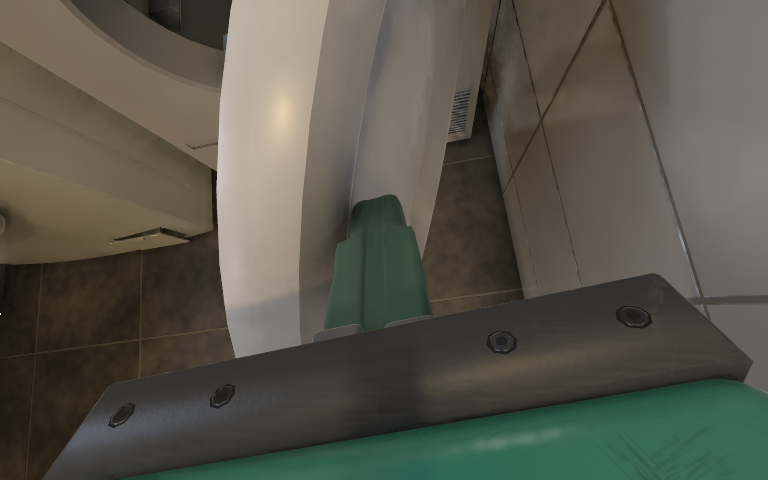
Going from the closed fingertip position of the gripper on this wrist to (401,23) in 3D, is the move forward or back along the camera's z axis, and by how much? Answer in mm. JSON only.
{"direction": "forward", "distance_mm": 77}

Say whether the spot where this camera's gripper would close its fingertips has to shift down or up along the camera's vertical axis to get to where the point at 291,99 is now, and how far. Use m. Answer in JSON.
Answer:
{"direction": "up", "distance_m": 0.033}

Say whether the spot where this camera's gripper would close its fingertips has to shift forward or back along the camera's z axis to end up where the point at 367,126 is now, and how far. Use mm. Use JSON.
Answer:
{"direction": "forward", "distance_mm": 54}

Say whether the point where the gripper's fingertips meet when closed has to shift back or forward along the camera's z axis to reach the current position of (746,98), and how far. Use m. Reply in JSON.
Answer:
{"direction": "forward", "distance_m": 0.031}

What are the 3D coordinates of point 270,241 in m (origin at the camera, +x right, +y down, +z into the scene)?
(-0.038, 0.001, 0.117)

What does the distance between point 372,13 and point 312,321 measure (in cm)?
11.6

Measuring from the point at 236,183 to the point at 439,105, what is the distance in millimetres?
402

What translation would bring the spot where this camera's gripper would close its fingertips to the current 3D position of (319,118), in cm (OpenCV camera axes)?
(-1.9, -2.9, -4.1)

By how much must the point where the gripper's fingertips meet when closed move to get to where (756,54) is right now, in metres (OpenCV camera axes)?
(0.187, -0.083, 0.022)

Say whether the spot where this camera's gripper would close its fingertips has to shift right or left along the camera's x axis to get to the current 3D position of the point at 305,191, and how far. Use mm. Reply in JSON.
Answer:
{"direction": "left", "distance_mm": 24}

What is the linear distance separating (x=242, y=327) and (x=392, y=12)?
0.646 ft

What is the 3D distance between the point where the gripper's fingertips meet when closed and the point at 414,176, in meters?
0.24

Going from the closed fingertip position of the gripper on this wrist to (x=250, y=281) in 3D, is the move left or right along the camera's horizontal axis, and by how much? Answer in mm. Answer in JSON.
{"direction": "left", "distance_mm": 44}

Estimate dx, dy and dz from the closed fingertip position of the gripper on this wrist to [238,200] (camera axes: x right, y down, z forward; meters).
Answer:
(-0.045, -0.003, -0.041)

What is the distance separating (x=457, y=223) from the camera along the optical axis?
79.8cm

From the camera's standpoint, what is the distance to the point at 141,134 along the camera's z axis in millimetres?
699

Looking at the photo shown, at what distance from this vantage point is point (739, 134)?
19.0cm

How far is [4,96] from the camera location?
47.3cm

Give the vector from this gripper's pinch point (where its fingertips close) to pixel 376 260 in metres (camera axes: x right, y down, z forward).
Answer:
(-0.001, 0.016, -0.043)

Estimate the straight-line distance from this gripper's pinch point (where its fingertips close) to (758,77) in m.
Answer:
0.20
